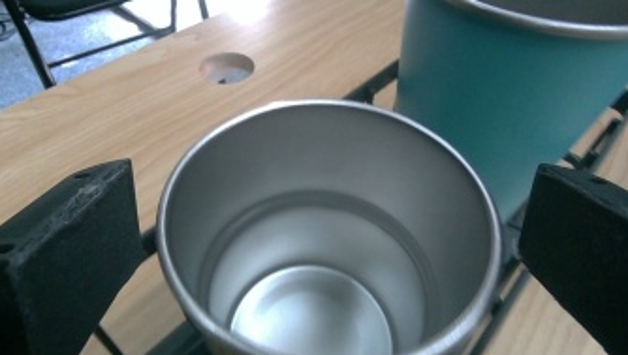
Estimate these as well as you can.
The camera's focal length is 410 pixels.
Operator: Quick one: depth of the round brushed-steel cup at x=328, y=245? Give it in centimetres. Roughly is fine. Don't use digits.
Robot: fifteen centimetres
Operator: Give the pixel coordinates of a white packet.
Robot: not in this picture
